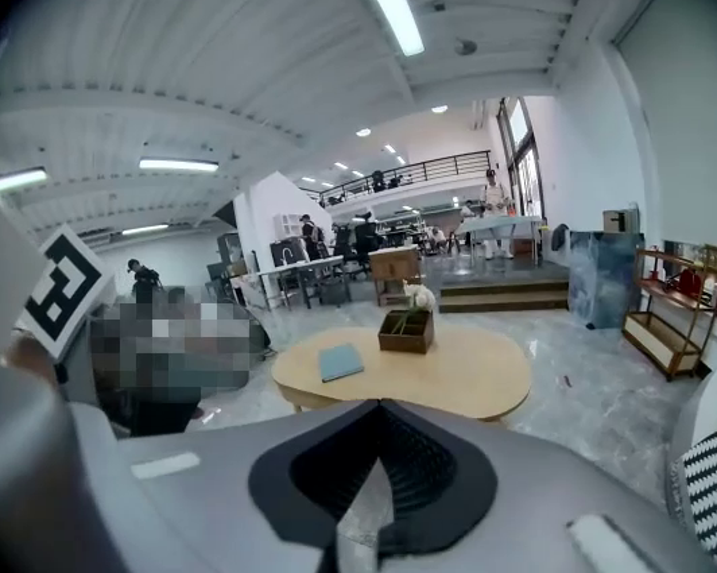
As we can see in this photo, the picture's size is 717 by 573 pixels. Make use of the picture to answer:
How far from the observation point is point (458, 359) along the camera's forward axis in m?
0.59

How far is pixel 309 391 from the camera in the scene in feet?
1.97

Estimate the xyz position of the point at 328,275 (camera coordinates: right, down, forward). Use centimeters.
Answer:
(-53.7, -19.3, 359.5)

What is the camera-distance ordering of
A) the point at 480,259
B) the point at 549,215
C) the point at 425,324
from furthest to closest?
the point at 480,259, the point at 549,215, the point at 425,324

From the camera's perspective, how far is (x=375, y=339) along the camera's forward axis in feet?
2.87

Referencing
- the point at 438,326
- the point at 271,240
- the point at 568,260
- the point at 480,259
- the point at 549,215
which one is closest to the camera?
the point at 438,326

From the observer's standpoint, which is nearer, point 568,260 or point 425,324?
point 425,324

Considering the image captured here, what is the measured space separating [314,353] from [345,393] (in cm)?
32.5

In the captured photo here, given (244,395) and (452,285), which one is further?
(452,285)

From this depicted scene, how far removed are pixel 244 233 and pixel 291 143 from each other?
2.29 metres

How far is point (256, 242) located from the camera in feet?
13.60

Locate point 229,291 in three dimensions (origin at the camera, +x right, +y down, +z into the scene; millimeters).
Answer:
(-2931, 93, 4284)

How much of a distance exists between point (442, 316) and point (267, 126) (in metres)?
3.46

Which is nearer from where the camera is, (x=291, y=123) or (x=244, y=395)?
(x=244, y=395)

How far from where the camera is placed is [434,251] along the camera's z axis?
529.0 centimetres

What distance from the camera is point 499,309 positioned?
72.17 inches

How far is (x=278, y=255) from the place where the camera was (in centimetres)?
402.4

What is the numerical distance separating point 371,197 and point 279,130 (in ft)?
10.81

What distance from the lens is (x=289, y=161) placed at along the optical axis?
329.3cm

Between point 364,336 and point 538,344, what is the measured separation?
1.30m

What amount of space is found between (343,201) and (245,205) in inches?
103.74

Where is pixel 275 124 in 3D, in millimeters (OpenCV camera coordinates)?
(-1248, -2353, 2475)

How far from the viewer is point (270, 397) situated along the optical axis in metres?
1.26
